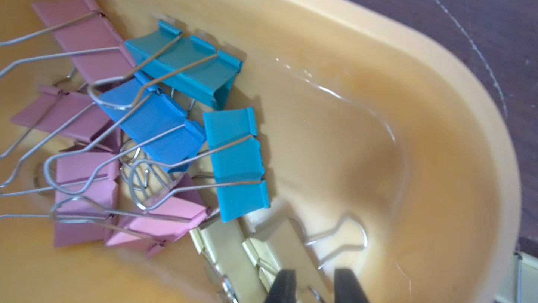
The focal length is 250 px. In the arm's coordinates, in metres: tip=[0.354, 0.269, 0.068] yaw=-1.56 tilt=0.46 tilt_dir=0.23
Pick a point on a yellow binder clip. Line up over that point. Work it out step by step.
Yellow binder clip: pixel (282, 245)
Where the gripper would land: (312, 237)
Gap right in the picture ≈ -0.016 m
Gap up in the picture ≈ -0.002 m
Picture right, in the arm's axes = (cos(yaw), sin(yaw)) = (cos(-1.56), sin(-1.56)) = (0.011, -1.000)
Picture up, in the arm's axes = (-sin(yaw), cos(yaw)) = (1.000, 0.011)
Move = gap right × picture right + gap up × picture up = -0.016 × (0.011, -1.000) + (-0.002) × (1.000, 0.011) = (-0.002, 0.016) m
New position = tip + move = (0.354, 0.269) + (-0.002, 0.016) = (0.352, 0.285) m
Length of the move = √((-0.002)² + 0.016²) = 0.016 m
Lined up before moving (within 0.02 m)? 0.016 < 0.02, so yes
